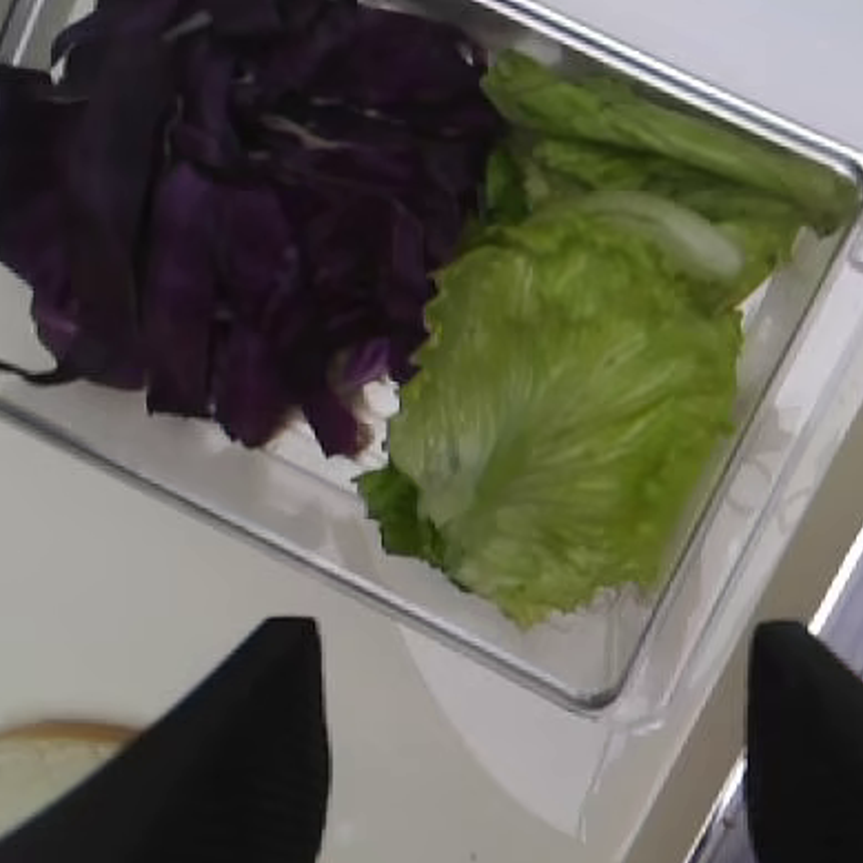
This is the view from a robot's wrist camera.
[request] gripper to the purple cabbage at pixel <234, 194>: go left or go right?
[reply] Left
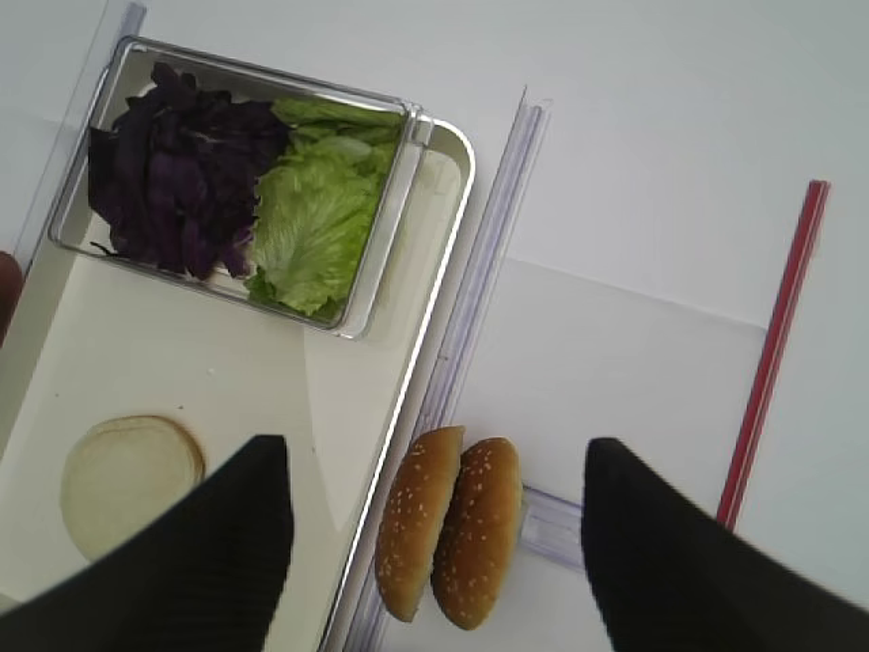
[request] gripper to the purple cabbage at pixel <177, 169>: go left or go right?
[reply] Left
